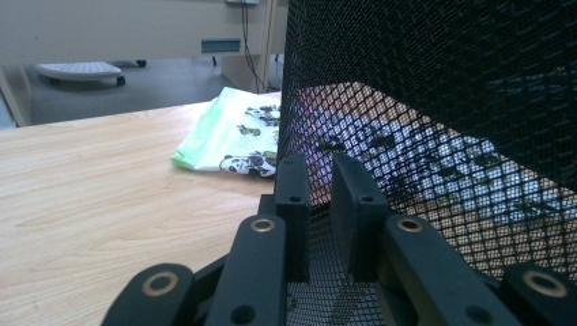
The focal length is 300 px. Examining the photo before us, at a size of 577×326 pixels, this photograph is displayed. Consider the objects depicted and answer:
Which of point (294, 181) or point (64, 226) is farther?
point (64, 226)

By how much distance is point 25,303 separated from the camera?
208mm

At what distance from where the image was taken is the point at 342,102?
0.430 ft

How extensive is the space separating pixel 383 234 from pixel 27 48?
1505mm

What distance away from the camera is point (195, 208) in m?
0.304

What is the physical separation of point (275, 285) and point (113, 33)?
4.866ft

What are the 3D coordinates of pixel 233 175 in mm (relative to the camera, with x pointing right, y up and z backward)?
(-65, -16, -355)

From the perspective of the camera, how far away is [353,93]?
125mm

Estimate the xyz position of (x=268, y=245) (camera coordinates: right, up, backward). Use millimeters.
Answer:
(-4, -18, -64)

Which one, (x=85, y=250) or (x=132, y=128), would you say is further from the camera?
(x=132, y=128)

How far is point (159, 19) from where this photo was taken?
50.39 inches

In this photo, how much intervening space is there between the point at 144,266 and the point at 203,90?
1767mm

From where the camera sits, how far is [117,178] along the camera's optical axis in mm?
320

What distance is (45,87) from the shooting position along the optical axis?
1591mm

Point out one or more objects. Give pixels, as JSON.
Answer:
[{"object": "mesh wall", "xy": [441, 102]}]

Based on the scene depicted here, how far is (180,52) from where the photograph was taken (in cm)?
140.7

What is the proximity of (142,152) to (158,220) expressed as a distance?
0.118m
